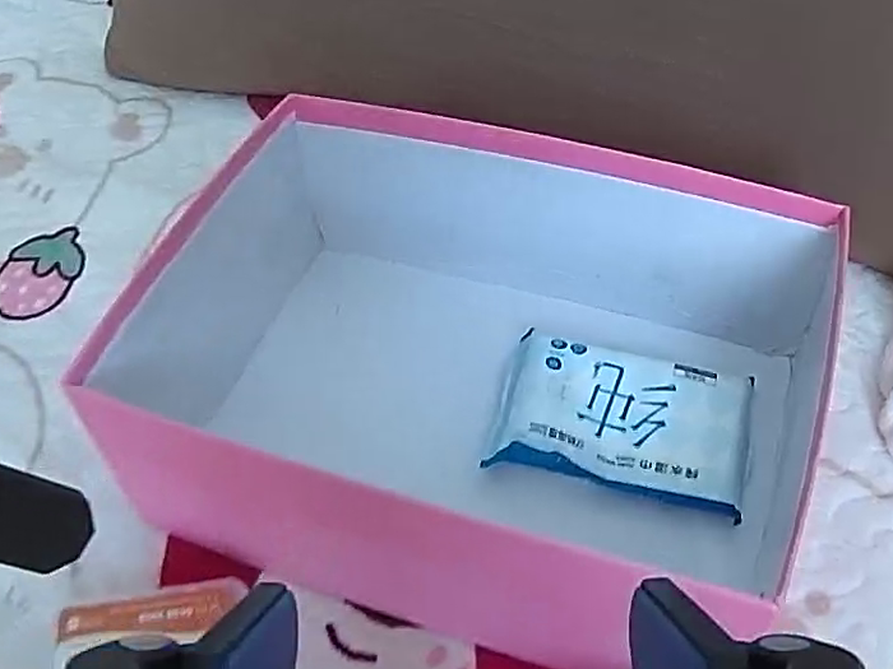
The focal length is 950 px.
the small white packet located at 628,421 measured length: 12 centimetres
